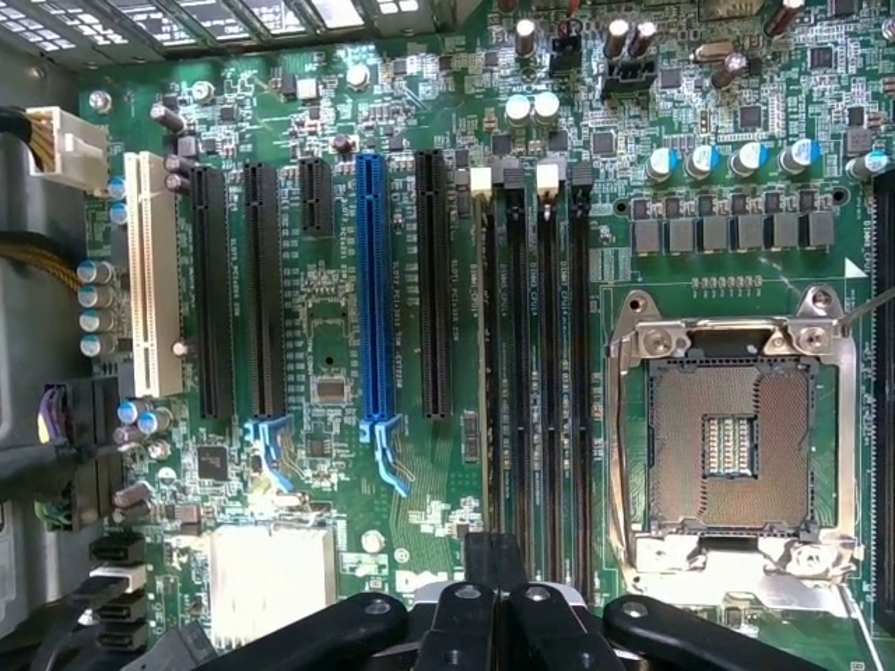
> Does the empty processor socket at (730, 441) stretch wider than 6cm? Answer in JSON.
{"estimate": false}
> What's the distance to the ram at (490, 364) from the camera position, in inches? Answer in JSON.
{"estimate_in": 7.4}
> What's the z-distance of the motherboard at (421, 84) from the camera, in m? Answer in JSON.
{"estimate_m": 0.190}
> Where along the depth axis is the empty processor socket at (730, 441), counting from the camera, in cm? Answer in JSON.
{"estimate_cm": 18.0}
